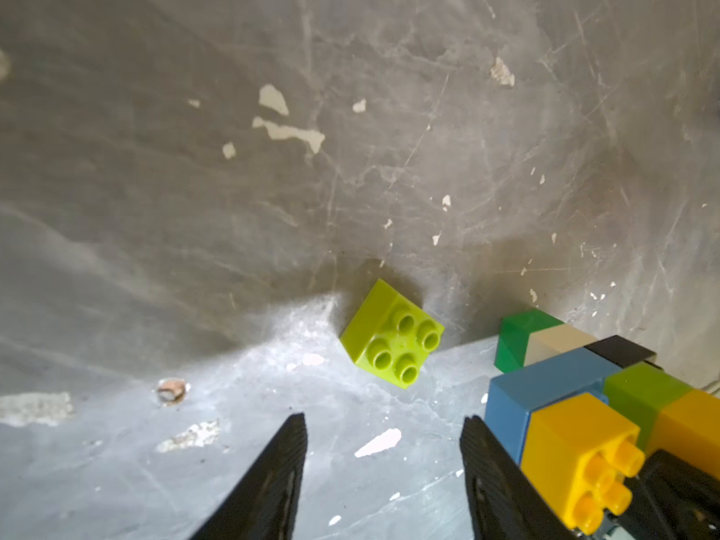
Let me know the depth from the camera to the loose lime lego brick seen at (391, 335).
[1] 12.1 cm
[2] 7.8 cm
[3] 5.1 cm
[1]
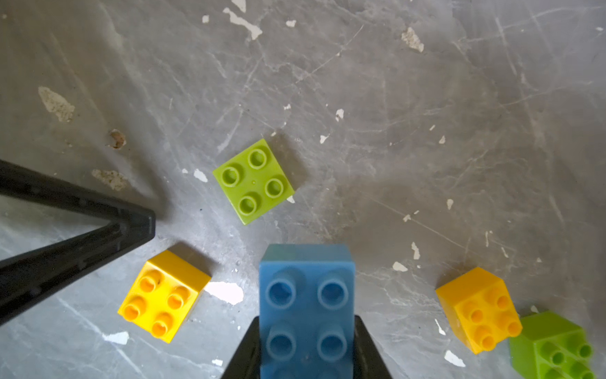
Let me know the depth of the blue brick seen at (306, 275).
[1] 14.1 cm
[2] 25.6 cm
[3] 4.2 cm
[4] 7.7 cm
[4]
